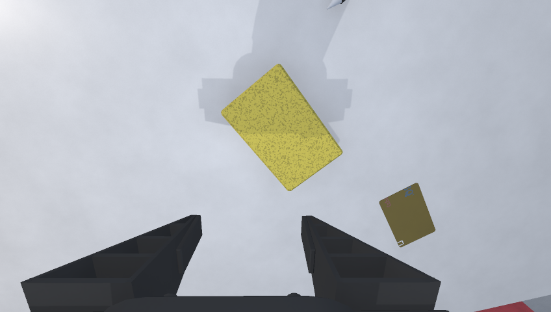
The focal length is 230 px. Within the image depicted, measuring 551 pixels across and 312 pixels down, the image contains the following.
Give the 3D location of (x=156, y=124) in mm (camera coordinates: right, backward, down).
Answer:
(-128, -245, -34)

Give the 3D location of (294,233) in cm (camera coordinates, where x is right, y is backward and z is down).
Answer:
(2.4, -30.2, 10.2)

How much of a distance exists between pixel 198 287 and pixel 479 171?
0.404 m

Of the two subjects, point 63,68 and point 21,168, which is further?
point 21,168

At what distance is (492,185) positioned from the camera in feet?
0.977

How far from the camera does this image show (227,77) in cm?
23.5

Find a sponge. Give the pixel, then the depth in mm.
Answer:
(282, 129), 228 mm

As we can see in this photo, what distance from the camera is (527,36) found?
241 millimetres

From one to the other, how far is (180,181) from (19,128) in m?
0.169

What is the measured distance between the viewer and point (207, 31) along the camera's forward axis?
0.723 ft

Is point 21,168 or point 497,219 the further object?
point 497,219

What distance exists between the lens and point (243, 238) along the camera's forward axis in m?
0.299

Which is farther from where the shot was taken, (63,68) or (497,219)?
(497,219)

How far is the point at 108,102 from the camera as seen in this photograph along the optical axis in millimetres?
235

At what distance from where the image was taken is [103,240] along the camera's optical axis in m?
0.287

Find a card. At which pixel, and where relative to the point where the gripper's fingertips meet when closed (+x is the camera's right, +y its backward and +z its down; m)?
(407, 215), offset (0.189, -0.174, 0.040)

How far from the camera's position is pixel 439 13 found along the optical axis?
228 mm

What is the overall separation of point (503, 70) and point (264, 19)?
267mm

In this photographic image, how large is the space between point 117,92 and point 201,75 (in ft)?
0.286
